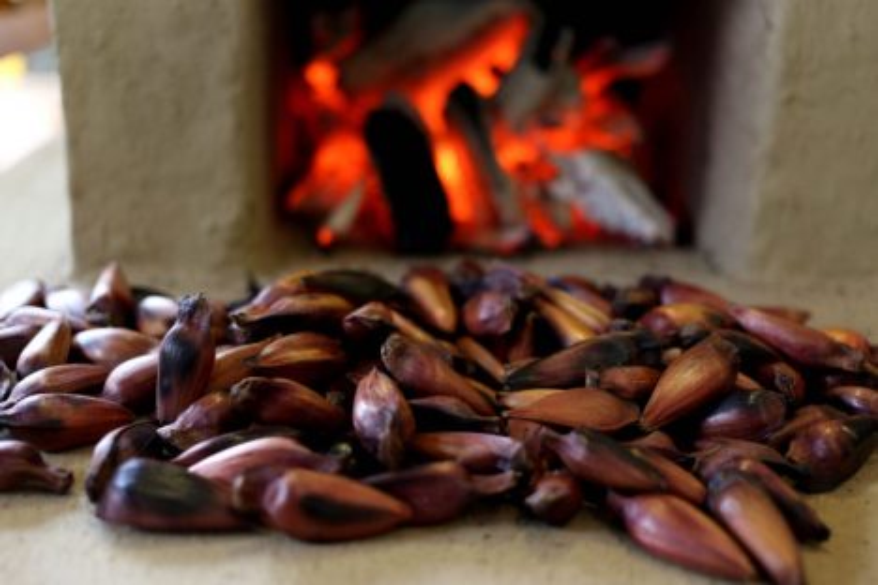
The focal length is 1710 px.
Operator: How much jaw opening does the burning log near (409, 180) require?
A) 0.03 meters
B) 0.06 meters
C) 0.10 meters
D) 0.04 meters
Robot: D)
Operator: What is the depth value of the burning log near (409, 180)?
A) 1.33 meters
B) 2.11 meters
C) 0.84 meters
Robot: A)
